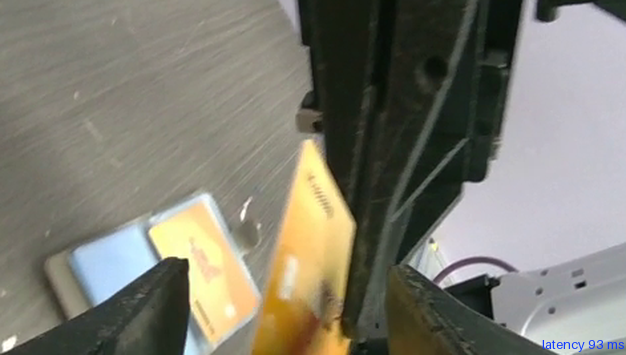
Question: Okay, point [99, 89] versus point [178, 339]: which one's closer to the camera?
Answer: point [178, 339]

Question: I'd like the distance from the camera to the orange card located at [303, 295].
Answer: 13.8cm

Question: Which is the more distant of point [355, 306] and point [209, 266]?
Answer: point [209, 266]

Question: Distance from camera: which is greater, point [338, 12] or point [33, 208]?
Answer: point [33, 208]

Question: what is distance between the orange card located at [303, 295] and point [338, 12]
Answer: 8.1cm

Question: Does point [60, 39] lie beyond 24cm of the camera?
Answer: yes

